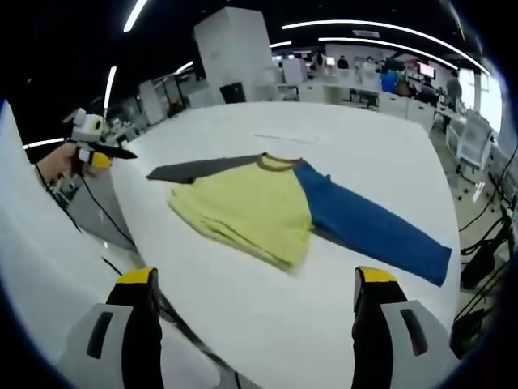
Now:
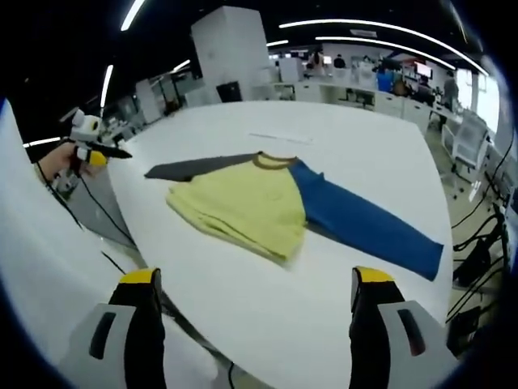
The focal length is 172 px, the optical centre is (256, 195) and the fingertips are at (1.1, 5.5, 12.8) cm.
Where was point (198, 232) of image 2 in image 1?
[201, 236]
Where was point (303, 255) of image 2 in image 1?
[309, 260]
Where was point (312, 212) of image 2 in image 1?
[319, 216]
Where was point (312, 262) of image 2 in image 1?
[319, 269]
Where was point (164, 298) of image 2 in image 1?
[164, 302]
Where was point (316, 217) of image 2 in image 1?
[322, 221]
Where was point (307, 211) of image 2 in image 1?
[314, 215]
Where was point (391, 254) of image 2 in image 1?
[400, 260]
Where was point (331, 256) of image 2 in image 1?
[338, 262]
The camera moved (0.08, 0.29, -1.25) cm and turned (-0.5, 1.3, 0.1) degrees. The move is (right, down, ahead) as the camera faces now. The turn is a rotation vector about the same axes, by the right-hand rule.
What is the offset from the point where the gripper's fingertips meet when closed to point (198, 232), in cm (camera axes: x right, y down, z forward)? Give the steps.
In image 1: (201, 236)
Lens distortion: small
Without the rotation = (201, 236) rotated by (0.5, -1.3, -0.1) degrees = (197, 235)
Disparity in y = 235 − 232 = 3 px, too small to triangulate
Estimated depth ≈ 33.7 cm
Right of the camera ≈ -11.9 cm
Down from the camera ≈ 7.7 cm
From the fingertips = (right, down, depth) − fingertips = (-11.9, 7.7, 33.7) − (1.1, 5.5, 12.8) = (-13.0, 2.2, 20.9) cm
Would closing now pinch that exact spot? no
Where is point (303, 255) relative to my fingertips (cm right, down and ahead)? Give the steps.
In image 1: (309, 260)
Lens distortion: small
Without the rotation = (309, 260) rotated by (0.5, -1.3, -0.1) degrees = (305, 258)
Disparity in y = 258 − 255 = 3 px, too small to triangulate
Estimated depth ≈ 26.1 cm
Right of the camera ≈ 7.7 cm
Down from the camera ≈ 9.8 cm
From the fingertips = (right, down, depth) − fingertips = (7.7, 9.8, 26.1) − (1.1, 5.5, 12.8) = (6.6, 4.3, 13.3) cm
Would closing now pinch that exact spot? no
